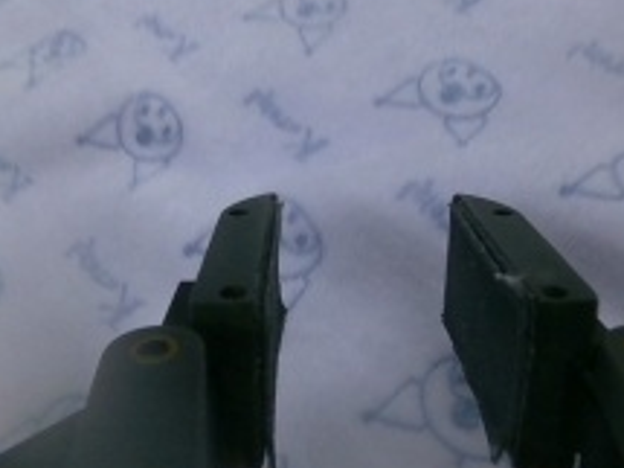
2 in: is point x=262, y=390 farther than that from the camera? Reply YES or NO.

YES

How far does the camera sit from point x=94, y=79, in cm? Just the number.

19.7

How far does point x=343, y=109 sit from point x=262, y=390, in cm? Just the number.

11.1

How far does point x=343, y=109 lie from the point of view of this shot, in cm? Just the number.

17.3

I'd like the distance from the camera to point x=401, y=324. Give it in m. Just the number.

0.131

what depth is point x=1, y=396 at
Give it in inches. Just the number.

6.0

